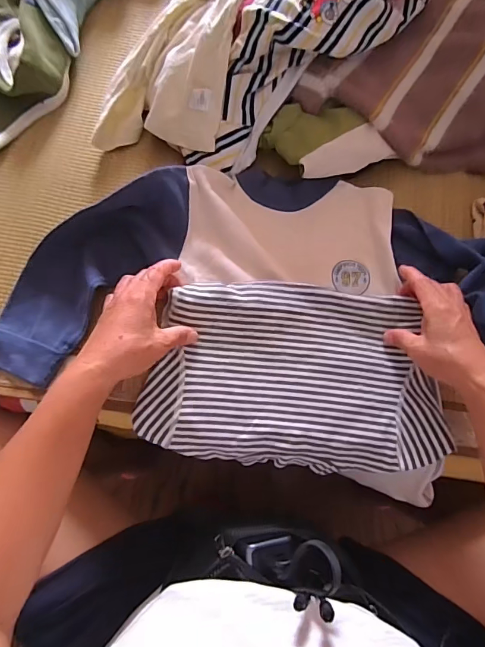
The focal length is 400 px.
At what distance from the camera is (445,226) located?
522 mm

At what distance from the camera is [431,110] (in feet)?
1.693

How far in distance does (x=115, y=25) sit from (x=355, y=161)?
40.5 centimetres

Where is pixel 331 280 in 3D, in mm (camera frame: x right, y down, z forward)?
(113, -53, 500)

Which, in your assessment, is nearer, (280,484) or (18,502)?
(18,502)

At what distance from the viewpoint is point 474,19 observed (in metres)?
0.495

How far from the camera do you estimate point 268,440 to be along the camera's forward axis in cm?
43.7

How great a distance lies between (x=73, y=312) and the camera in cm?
47.5

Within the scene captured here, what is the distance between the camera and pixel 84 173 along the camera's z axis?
528mm

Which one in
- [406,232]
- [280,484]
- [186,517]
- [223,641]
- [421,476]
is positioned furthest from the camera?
[280,484]

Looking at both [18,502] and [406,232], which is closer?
[18,502]

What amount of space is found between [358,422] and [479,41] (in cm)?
49.7

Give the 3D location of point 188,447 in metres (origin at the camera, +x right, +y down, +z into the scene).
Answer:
(-0.058, 0.135, 0.439)

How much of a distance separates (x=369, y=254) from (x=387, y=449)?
9.33 inches

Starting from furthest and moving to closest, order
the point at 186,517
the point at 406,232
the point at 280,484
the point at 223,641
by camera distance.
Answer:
the point at 280,484
the point at 186,517
the point at 406,232
the point at 223,641

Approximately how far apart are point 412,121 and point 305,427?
1.372 ft

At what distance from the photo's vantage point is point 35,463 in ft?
1.084

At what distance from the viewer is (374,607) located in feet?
1.344

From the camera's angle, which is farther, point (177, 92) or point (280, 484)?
point (280, 484)

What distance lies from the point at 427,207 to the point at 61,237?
0.460 m

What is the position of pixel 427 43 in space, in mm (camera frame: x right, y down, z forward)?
(237, -358, 508)

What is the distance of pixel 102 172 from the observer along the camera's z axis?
1.738ft

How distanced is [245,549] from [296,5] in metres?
0.580
